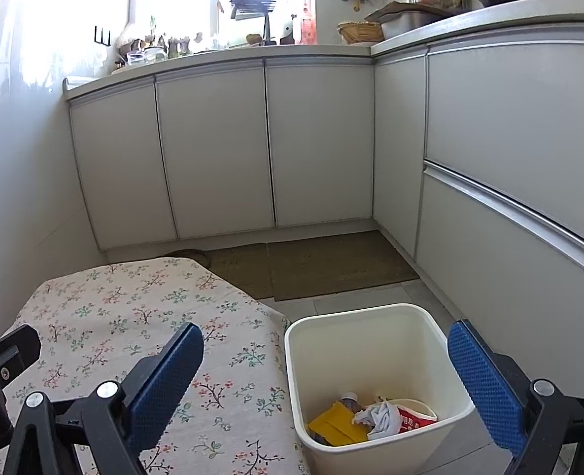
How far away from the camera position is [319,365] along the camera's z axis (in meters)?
0.472

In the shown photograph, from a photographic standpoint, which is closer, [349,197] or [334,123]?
[334,123]

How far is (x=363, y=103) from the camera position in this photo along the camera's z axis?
1.031 metres

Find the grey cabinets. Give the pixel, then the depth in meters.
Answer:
(219,152), 1.053 meters

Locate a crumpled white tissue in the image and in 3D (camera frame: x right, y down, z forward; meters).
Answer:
(381, 418), at (0.129, 0.276, 0.388)

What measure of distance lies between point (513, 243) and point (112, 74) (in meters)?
1.303

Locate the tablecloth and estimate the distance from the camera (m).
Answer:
[223,408], 0.311 m

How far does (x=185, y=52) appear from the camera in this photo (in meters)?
1.363

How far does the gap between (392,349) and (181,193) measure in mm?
934

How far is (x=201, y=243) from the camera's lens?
4.003 feet

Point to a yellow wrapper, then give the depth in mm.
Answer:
[337, 423], 433 mm

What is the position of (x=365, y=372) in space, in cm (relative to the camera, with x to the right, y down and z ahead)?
(12.8, 24.2, 49.5)

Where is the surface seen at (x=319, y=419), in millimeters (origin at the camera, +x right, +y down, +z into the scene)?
(39, 307, 449)

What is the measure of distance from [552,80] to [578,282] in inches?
12.48

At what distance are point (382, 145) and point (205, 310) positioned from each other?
0.849m

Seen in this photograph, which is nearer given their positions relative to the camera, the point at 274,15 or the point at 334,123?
the point at 334,123

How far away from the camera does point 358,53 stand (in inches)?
36.81

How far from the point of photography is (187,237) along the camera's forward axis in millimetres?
1183

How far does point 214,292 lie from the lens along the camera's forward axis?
0.542 m

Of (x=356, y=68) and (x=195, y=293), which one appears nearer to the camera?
(x=195, y=293)

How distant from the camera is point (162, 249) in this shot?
3.965ft

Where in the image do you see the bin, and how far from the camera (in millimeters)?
(371, 457), 286 millimeters
